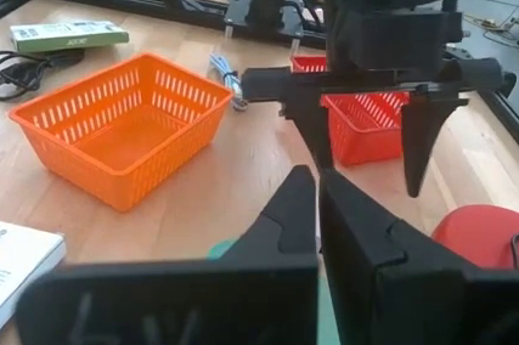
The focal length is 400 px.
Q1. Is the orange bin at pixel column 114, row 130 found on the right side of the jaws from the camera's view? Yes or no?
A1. No.

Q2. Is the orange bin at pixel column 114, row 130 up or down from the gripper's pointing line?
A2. Go down.

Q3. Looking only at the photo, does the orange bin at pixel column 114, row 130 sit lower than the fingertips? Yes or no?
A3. No.

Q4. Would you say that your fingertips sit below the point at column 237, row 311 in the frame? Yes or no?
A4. No.

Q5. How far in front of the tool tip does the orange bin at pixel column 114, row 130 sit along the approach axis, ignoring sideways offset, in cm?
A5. The orange bin at pixel column 114, row 130 is 26.4 centimetres ahead.

